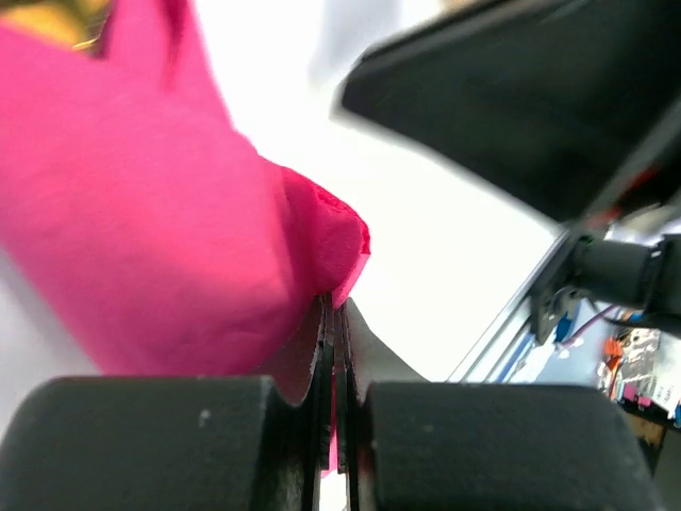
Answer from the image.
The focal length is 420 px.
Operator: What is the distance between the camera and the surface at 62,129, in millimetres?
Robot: The surface at 62,129 appears at a camera distance of 90 millimetres.
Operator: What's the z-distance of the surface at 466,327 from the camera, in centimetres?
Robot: The estimated depth of the surface at 466,327 from the camera is 28.3 centimetres.
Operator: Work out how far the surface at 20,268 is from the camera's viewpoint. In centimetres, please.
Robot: The range from the camera to the surface at 20,268 is 9.3 centimetres.
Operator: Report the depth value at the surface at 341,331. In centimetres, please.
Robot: Relative to the camera, the surface at 341,331 sits at a depth of 11.0 centimetres.
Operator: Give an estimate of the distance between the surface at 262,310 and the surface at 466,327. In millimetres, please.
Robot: Measured in 3D, the distance from the surface at 262,310 to the surface at 466,327 is 192 millimetres.
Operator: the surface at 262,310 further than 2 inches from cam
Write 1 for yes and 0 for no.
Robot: 1
